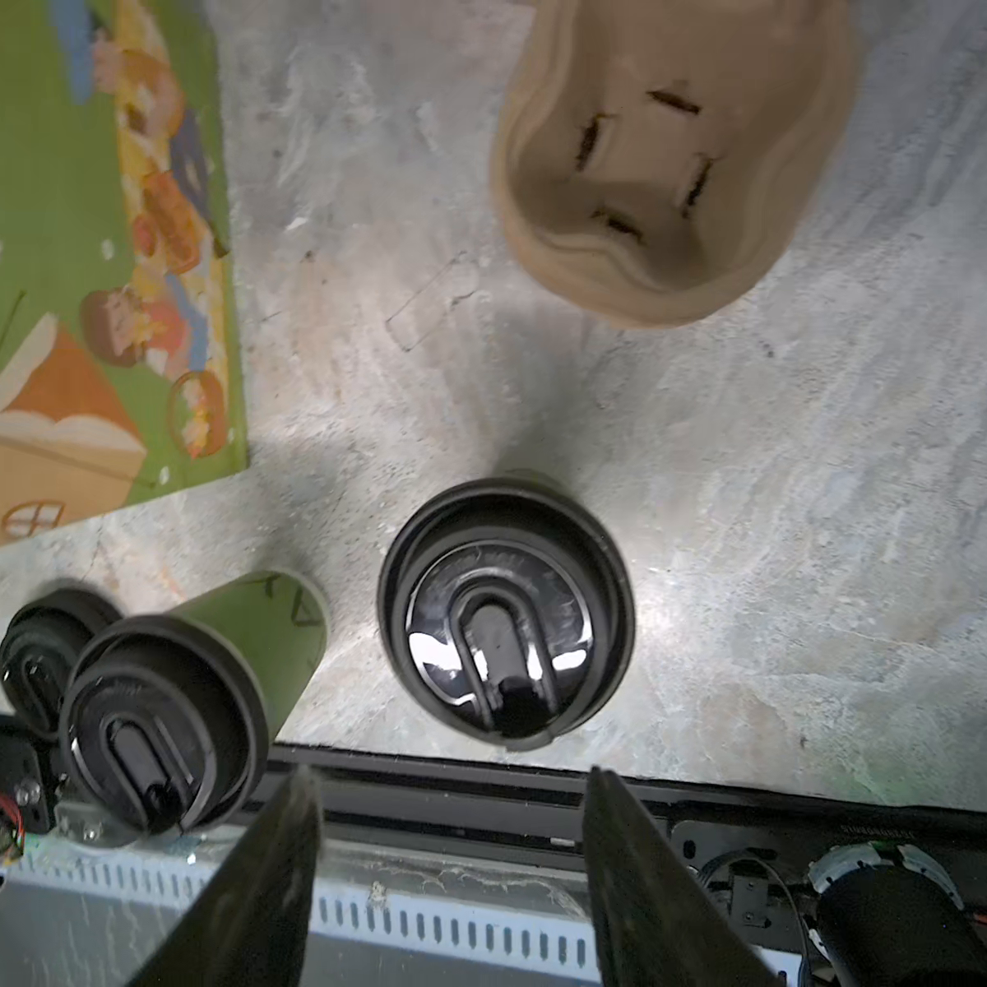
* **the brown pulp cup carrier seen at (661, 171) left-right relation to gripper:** right
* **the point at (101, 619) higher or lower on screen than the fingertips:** higher
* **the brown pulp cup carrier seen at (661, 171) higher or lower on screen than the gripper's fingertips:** higher
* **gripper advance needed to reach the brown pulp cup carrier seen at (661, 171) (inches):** 7.5
